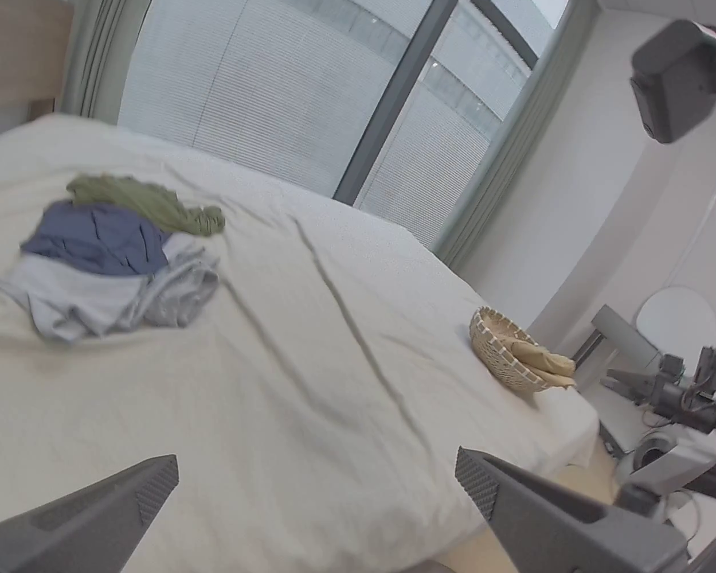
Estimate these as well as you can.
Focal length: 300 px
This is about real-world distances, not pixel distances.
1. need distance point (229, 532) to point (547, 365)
69.1 centimeters
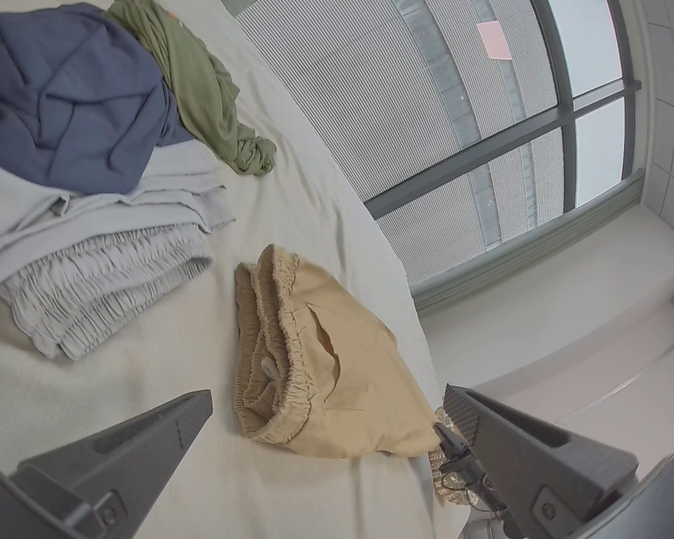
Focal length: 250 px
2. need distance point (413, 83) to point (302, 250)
139.8 centimeters
